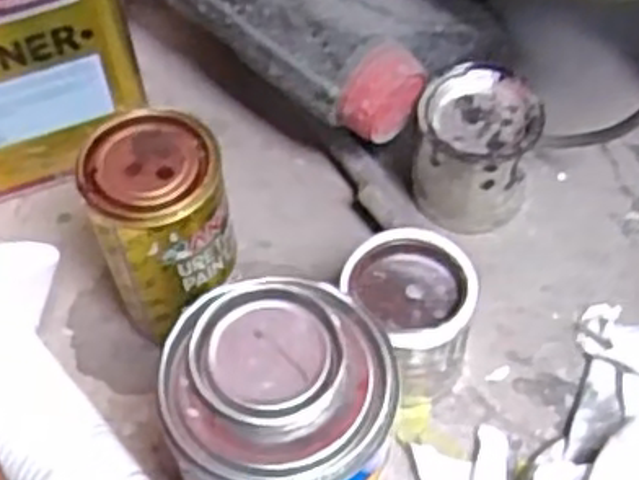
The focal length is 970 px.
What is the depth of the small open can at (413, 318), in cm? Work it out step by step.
Opposite edges: (408, 227), (408, 401)
Real span ~ 9.7 cm
Apparent span = 401 - 227 = 174 px
Depth = focal length * real span / apparent span = 970 * 9.7 / 174 = 54.1 cm
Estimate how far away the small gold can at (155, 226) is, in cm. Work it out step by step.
Opposite edges: (95, 129), (169, 332)
Real span ~ 11.7 cm
Apparent span = sqrt((169 - 95)**2 + (332 - 129)**2) = 216 px
Depth = focal length * real span / apparent span = 970 * 11.7 / 216 = 52.5 cm
